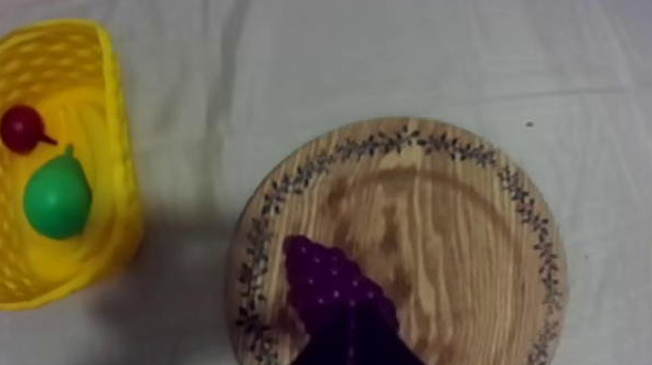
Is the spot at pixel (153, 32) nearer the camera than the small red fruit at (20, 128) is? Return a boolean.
false
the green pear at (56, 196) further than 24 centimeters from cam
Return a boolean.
true
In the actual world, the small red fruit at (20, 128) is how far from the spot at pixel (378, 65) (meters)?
0.391 meters
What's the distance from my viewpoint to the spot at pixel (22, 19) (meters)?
0.422 meters
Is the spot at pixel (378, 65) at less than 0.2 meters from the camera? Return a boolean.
false
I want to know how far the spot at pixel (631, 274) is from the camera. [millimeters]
400 millimeters
